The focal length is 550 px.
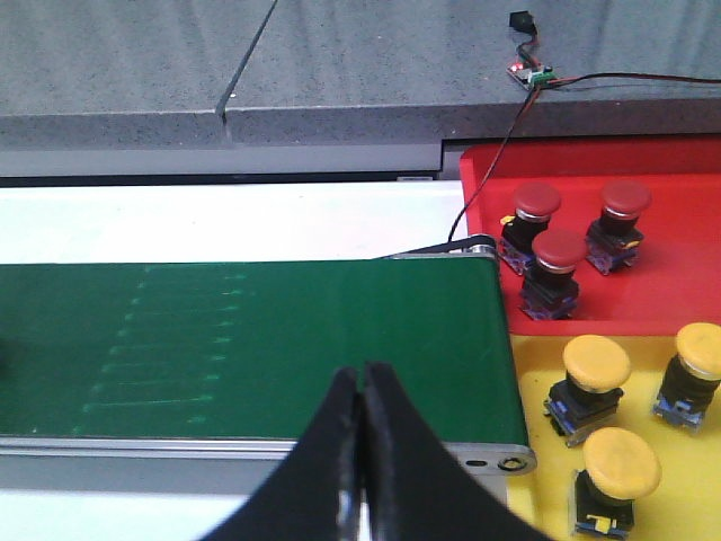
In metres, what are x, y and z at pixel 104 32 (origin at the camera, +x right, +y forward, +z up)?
(-0.335, 0.717, 0.292)

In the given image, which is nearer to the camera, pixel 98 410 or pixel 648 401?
pixel 98 410

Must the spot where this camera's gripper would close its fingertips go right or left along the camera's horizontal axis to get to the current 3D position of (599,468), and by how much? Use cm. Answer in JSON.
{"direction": "right", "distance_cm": 12.0}

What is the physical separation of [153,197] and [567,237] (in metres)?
0.439

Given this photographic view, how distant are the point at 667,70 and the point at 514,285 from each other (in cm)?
27.0

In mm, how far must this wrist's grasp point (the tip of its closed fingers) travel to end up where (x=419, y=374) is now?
232

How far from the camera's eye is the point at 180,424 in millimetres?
332

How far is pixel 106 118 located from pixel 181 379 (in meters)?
0.336

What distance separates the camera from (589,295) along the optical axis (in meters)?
0.461

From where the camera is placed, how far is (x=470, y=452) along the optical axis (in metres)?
0.307

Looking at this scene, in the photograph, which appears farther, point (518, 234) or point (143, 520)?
point (518, 234)

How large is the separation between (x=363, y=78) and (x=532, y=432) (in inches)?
15.06

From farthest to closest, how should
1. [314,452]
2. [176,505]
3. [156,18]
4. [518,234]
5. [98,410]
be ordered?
[156,18], [518,234], [176,505], [98,410], [314,452]

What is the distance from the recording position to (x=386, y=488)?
7.4 cm

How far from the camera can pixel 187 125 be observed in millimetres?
561

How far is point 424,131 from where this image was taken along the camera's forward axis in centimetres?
54.9

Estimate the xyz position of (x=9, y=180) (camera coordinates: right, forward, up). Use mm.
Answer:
(-416, 653, 91)

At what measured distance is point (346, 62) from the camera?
1.989 ft

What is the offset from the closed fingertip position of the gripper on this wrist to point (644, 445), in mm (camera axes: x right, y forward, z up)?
(146, 174, -66)

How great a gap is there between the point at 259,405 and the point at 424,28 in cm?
50.3

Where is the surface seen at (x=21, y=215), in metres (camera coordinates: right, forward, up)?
(-0.373, 0.606, 0.047)

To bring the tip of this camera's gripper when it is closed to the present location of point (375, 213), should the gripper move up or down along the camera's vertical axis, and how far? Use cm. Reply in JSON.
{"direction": "up", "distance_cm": 7.8}

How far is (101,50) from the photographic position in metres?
0.677

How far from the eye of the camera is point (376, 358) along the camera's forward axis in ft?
1.162

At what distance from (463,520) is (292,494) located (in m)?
0.022

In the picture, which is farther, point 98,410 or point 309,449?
point 98,410

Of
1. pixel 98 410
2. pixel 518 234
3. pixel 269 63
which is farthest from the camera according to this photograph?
pixel 269 63
